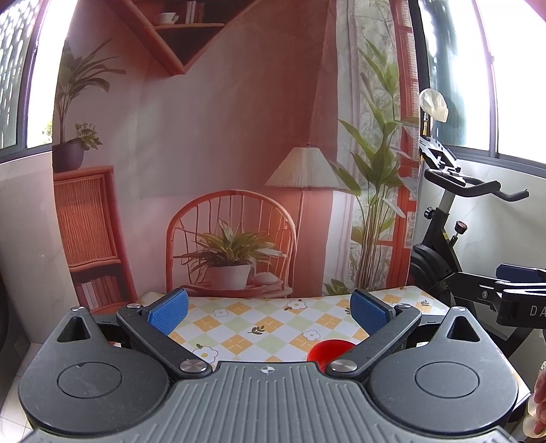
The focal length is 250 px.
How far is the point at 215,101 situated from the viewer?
630 mm

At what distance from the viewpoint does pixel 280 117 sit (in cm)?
69.3

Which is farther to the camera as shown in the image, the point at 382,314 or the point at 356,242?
the point at 356,242

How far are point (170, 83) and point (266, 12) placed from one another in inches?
14.63

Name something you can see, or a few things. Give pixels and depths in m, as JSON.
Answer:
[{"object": "red bowl", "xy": [329, 351], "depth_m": 0.466}, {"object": "counter", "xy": [239, 326], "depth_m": 0.634}, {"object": "exercise bike", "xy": [450, 244], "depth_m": 0.863}]

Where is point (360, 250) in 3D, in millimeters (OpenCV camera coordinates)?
(348, 77, 916)

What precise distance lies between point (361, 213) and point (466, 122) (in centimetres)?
104.6

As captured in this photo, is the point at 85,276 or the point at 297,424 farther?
the point at 85,276

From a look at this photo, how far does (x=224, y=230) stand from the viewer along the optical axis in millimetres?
772

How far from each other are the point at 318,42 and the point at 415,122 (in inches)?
19.07

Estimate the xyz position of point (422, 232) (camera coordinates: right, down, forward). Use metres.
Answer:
(0.807, 0.011, 1.153)

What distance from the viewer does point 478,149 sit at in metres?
0.974

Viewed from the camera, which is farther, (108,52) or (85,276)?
(85,276)

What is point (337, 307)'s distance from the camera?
28.64 inches

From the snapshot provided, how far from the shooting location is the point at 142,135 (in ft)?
1.976

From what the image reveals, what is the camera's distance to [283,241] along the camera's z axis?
839 millimetres

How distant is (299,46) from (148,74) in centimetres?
45.6

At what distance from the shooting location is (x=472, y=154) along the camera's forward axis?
3.259ft
